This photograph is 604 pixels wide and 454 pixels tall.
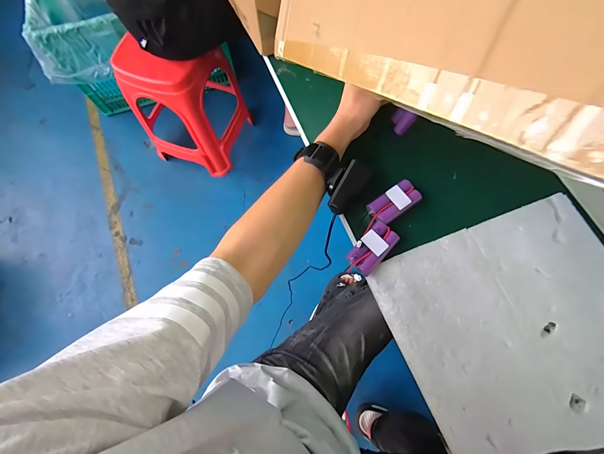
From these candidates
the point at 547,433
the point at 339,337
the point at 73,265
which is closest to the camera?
the point at 547,433

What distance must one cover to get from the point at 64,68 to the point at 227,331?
4.408 feet

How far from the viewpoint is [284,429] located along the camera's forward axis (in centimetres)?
31.0

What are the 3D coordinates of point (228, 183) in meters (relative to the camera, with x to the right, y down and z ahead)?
(-0.318, -0.189, 1.272)

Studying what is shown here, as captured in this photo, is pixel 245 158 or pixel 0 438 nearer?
pixel 0 438

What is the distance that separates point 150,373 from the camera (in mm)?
186

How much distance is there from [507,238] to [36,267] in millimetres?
1479

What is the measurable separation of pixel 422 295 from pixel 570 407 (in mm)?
179

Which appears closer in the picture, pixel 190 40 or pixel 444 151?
pixel 444 151

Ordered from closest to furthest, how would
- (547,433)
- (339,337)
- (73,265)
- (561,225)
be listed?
1. (547,433)
2. (561,225)
3. (339,337)
4. (73,265)

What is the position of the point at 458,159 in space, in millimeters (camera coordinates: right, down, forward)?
(224, -97, 420)

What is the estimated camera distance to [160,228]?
3.859 ft

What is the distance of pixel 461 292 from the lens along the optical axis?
0.35m

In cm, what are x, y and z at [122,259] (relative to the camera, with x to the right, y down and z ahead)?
(-68.5, 12.3, 112.1)

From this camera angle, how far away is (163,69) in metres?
0.86

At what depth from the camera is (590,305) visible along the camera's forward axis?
0.34 m

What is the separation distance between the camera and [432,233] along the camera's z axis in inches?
14.83

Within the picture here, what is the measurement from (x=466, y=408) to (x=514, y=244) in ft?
0.65

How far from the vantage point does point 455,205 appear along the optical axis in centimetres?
39.2

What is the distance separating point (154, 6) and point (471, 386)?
93.8cm

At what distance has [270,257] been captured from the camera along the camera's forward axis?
1.041 ft

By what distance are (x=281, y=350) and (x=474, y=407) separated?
31.8 cm

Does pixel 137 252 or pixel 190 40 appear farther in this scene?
pixel 137 252
